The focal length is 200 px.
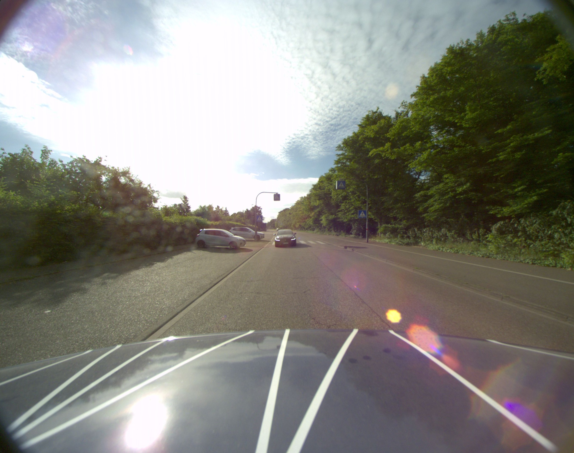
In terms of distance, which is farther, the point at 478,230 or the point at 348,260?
the point at 478,230

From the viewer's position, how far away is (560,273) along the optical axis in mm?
6591

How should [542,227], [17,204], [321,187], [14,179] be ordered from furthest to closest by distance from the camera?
1. [321,187]
2. [14,179]
3. [542,227]
4. [17,204]

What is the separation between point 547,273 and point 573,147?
699cm

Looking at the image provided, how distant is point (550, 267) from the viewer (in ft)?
22.8

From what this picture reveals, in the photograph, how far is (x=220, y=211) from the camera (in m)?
32.1

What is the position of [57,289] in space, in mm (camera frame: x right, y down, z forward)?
(-6177, 1637, 5407)

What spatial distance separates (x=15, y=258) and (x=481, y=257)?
18.0 meters

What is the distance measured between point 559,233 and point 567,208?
3.10 ft

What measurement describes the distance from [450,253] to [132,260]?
1640cm

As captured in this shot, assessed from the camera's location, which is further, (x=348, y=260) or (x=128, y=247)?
(x=128, y=247)

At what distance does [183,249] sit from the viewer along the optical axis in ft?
48.3

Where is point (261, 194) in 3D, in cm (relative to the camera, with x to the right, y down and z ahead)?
(-332, -428, 2500)

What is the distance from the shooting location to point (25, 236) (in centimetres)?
676

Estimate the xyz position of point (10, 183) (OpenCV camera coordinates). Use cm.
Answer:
(-1589, -262, 1156)

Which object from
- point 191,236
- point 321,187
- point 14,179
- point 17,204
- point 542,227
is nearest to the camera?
point 17,204

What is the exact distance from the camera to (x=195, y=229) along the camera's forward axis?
19.0 m

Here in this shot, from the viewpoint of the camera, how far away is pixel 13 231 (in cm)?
647

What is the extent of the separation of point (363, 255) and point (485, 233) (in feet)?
19.4

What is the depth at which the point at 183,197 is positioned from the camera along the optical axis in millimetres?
77243

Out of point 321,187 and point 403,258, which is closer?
point 403,258

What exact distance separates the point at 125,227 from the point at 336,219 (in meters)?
32.5

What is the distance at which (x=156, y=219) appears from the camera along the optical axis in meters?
13.1
